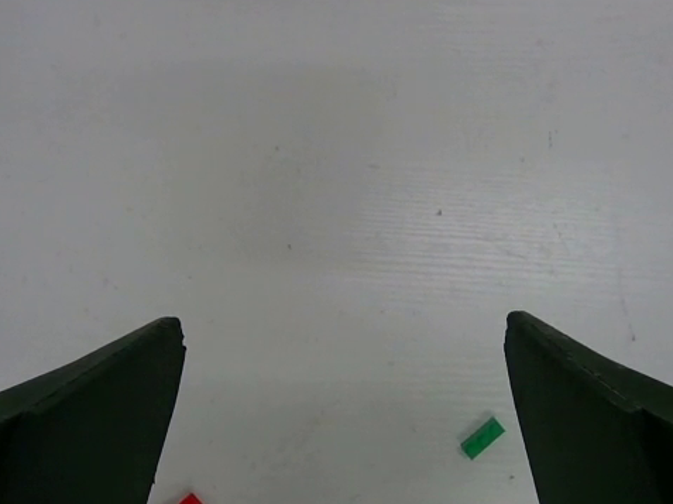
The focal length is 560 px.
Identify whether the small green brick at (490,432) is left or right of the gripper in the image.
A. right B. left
A. right
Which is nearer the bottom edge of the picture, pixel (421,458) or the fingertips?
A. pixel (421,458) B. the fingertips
A. pixel (421,458)
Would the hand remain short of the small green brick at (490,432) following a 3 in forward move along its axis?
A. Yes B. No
B. No
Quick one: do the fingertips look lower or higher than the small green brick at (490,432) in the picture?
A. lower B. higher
B. higher
